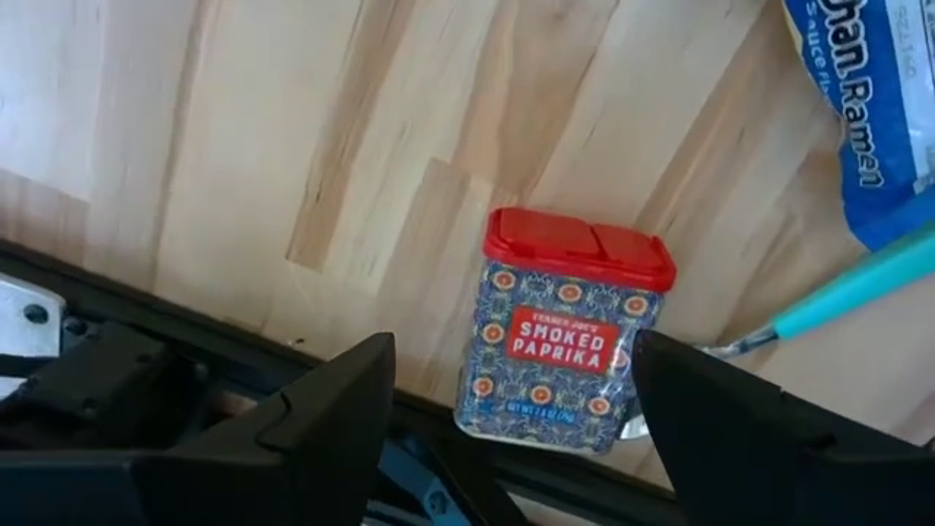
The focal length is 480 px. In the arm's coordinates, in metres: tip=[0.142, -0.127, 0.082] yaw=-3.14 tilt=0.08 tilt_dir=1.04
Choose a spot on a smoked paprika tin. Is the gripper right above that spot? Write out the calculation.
Smoked paprika tin: pixel (576, 278)
Spot straight below the gripper: (509, 263)
Error right in the image ≈ 0.022 m
Error up in the image ≈ -0.004 m
Image right, in the arm's axes = (cos(yaw), sin(yaw)) = (cos(-3.14), sin(-3.14)) = (-1.000, -0.002)
Image up, in the arm's axes = (-sin(yaw), cos(yaw)) = (0.002, -1.000)
Move = error right × image right + error up × image up = 0.022 × (-1.000, -0.002) + (-0.004) × (0.002, -1.000) = (-0.022, 0.004) m
New position = tip + move = (0.142, -0.127) + (-0.022, 0.004) = (0.120, -0.123) m
Length of the move = √((-0.022)² + 0.004²) = 0.022 m
Lined up (within 0.02 m)? 0.022 ≥ 0.02, so no
